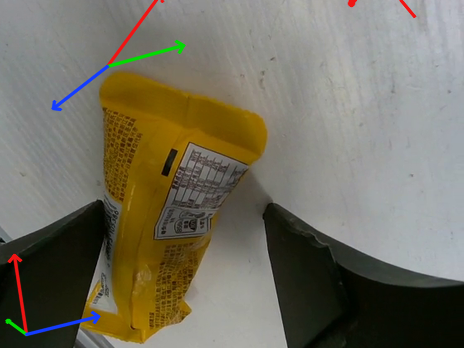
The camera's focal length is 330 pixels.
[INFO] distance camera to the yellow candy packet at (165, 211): 12.0 cm
